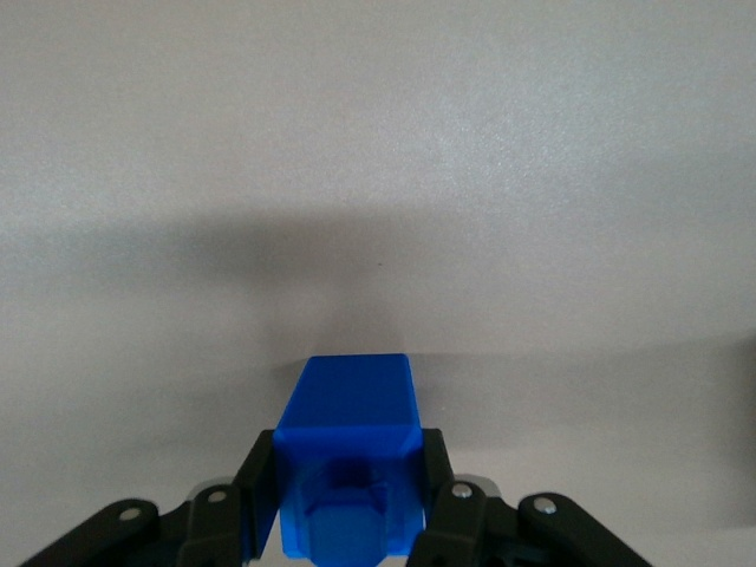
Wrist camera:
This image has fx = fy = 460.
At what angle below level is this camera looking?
Roughly 79 degrees
